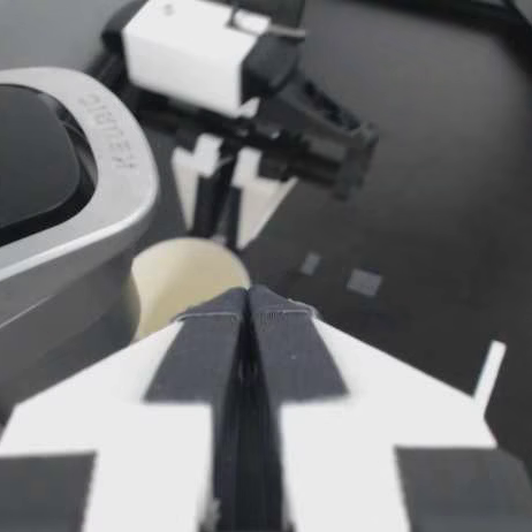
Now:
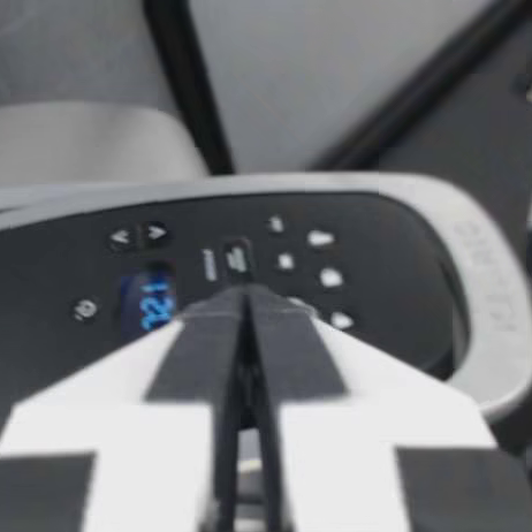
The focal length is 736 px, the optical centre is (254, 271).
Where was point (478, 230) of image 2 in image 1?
[99, 99]
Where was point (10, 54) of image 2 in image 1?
out of view
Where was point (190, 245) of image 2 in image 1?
out of view
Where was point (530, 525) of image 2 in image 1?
on the gripper
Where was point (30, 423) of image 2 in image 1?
on the gripper
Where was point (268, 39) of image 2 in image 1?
out of view
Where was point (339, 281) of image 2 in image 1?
out of view
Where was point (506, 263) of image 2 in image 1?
[124, 119]
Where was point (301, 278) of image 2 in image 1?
out of view
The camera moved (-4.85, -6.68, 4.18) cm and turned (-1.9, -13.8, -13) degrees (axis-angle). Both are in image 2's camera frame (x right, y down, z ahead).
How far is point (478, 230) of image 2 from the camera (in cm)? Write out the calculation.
Same point in image 1: (99, 99)
Lens distortion: small
With the camera's turn undone = (99, 99) rotated by (1.9, 13.8, 13) degrees = (321, 65)
Shift in y = 65 - 230 = -165 px
Pixels from centre = 65 - 271 = -206 px
Depth = (focal length * move down - pixels from centre * move ahead) / shift = (736 * (-6.68) - (-206) * 4.18) / (-165) = (-4916.48 - (-861.08)) / (-165) = -4055.4 / (-165) = 24.6 cm
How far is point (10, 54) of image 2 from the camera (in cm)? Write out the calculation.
Same point in image 1: out of view, so can't triangulate
Depth by eye: about 35.8 cm
